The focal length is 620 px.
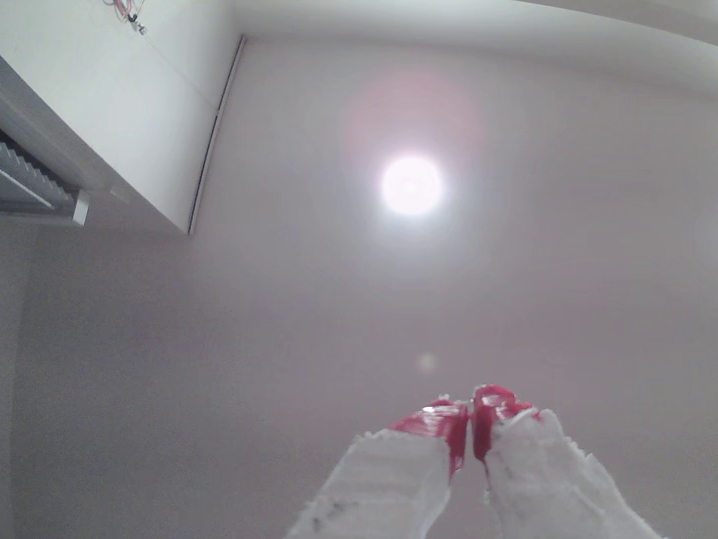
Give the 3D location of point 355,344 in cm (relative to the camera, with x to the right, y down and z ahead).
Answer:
(-0.3, 6.4, 53.0)

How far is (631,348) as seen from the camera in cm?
51.1

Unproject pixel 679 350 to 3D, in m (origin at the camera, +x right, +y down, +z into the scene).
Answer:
(0.296, 0.075, 0.506)

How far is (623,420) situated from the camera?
19.47 inches

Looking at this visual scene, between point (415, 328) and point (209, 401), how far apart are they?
19.7 cm

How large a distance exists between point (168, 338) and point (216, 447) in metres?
0.110

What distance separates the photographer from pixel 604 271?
0.531 metres

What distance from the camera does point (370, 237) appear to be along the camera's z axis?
0.553 m

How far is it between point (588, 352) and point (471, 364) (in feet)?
0.349

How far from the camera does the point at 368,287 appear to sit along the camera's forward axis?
54.1 cm

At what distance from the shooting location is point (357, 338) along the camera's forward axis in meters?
0.531

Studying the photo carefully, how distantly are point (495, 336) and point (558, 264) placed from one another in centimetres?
8.9

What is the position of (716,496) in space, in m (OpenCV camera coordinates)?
(0.337, 0.220, 0.465)

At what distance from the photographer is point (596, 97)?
1.905 ft

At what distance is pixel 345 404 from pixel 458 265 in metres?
0.157

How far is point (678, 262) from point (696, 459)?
0.638 feet

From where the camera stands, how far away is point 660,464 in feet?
1.575

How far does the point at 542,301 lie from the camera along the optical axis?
528mm
